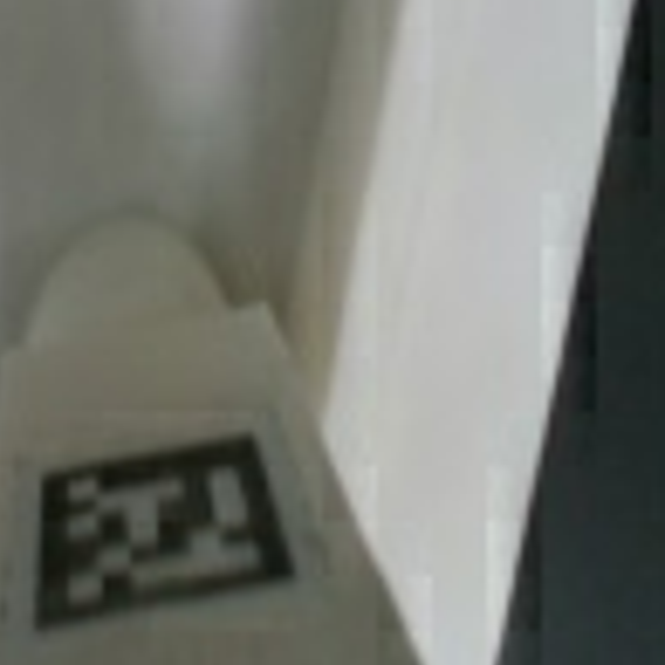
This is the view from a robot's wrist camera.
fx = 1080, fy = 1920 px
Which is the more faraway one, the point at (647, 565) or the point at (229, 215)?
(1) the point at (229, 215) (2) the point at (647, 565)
(2)

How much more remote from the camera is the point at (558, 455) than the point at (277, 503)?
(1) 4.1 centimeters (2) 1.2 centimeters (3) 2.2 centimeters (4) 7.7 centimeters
(4)

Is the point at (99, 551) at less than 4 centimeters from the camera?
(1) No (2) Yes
(1)

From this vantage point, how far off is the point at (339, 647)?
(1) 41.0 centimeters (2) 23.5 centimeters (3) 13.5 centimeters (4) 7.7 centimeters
(4)

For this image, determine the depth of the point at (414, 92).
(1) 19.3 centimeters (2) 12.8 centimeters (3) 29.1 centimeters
(2)

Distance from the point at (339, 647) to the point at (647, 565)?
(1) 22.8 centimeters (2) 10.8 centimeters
(2)

